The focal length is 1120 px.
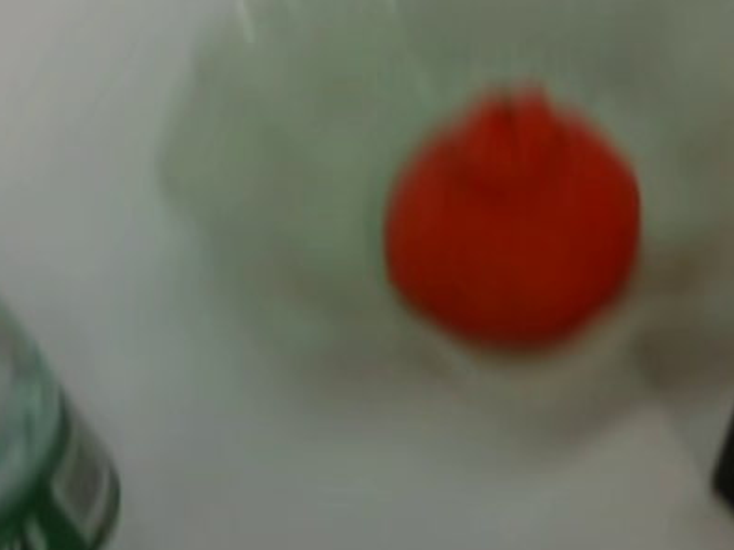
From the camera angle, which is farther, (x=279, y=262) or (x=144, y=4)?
(x=144, y=4)

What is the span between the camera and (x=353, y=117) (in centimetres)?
42.5

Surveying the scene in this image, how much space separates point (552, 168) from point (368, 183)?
3.90 inches

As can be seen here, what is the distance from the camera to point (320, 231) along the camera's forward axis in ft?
1.288

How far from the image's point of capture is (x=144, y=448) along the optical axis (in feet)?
1.178

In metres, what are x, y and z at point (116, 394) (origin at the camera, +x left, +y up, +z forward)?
(0.083, -0.039, 0.373)

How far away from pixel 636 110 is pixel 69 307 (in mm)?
216

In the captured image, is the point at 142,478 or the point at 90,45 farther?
the point at 90,45

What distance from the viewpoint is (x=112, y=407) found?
0.370 meters

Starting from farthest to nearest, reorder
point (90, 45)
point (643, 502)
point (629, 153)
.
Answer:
point (90, 45) > point (629, 153) > point (643, 502)

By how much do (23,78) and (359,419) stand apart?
229 mm

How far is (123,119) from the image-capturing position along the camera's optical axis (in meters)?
0.458

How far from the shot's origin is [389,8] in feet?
1.390

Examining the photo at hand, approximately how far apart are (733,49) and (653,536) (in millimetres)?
170

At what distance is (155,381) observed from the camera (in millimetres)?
374

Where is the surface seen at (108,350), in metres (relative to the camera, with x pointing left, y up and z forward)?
(0.088, -0.026, 0.384)

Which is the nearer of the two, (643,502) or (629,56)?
(643,502)

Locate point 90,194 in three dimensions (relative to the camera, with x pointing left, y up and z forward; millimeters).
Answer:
(106, 31, 433)

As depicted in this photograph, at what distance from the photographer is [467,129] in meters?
0.333

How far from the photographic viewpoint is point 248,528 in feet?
1.108

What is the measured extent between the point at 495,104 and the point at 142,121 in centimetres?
18.0

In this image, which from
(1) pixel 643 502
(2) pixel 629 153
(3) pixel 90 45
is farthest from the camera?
(3) pixel 90 45

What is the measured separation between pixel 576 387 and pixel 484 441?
3.5 centimetres
